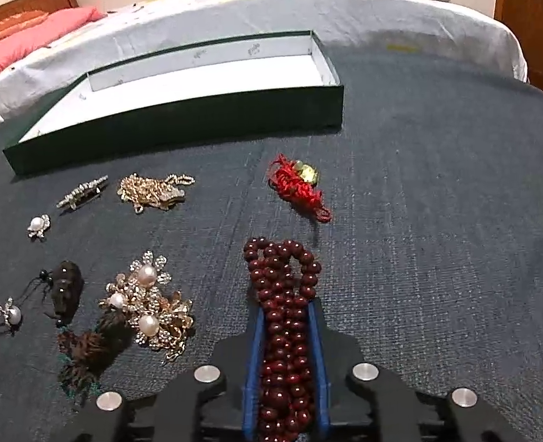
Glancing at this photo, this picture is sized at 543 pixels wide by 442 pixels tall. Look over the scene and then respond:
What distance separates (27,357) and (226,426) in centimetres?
13.5

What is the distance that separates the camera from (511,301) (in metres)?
0.119

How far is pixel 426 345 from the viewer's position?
113 mm

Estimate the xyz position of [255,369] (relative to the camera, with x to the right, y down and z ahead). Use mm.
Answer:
(-5, 40, 80)

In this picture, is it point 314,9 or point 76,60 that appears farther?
point 76,60

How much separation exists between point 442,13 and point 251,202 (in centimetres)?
55.5

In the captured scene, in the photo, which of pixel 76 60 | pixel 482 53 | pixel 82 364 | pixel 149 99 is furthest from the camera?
pixel 76 60

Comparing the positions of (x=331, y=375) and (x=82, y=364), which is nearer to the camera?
(x=331, y=375)

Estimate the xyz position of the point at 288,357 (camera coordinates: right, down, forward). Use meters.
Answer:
(0.005, 0.047, 0.104)

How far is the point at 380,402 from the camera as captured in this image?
0.062m

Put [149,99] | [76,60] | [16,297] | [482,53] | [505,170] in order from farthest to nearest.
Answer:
[76,60] → [482,53] → [149,99] → [505,170] → [16,297]

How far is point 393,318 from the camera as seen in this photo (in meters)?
0.124

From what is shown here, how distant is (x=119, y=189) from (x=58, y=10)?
2347 mm

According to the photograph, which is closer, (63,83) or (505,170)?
(505,170)

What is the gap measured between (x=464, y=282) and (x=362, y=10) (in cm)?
53.4

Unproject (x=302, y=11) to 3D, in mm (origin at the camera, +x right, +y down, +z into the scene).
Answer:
(52, -376, 490)

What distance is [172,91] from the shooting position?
1.097 feet

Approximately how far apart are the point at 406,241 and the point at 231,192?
0.105 metres

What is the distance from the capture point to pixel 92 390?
10.9 centimetres

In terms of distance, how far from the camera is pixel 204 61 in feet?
1.261

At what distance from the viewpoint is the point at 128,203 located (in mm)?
199

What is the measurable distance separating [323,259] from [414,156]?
0.364 ft

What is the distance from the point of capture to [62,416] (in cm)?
10.0
